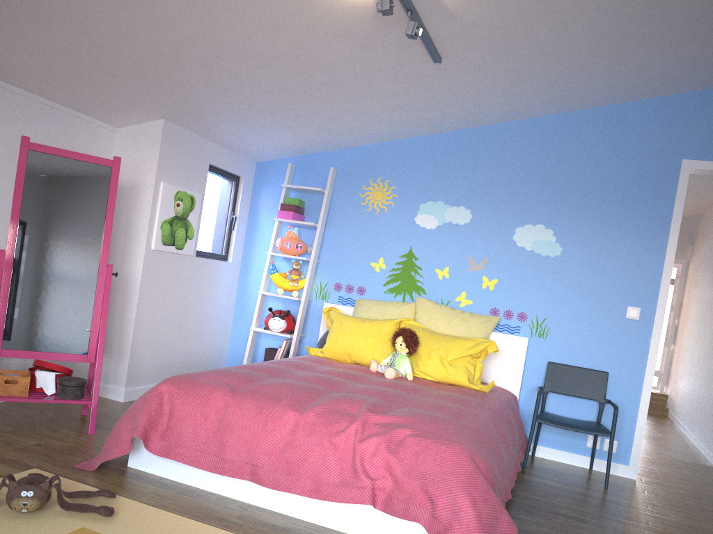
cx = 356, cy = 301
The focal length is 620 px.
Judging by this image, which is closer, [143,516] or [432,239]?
[143,516]

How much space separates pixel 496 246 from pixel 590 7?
1.85 meters

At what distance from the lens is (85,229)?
333 cm

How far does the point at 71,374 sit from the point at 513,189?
3106 mm

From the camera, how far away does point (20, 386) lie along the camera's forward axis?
10.2 ft

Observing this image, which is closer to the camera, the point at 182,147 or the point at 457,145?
the point at 182,147

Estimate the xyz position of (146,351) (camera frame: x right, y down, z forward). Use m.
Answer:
(-1.41, 0.34, 4.14)

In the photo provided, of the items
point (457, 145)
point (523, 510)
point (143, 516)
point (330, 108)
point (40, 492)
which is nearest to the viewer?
point (40, 492)

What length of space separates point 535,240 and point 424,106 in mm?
1214

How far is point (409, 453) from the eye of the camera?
2402 millimetres

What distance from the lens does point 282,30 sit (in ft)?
9.45

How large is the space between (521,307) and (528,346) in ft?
0.91

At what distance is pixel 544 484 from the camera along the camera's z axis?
363 cm

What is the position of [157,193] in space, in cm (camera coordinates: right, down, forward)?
(-129, -69, 399)

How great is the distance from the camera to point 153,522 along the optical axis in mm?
2298

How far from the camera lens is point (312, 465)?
2481mm

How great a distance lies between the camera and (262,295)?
188 inches

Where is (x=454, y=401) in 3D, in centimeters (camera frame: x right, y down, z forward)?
(52, 53, 326)

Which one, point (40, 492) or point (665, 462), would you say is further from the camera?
point (665, 462)

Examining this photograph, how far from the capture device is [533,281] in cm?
433

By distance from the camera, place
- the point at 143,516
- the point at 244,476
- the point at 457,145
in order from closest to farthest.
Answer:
the point at 143,516 < the point at 244,476 < the point at 457,145

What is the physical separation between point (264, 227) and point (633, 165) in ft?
9.11

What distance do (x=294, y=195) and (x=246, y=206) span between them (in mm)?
415
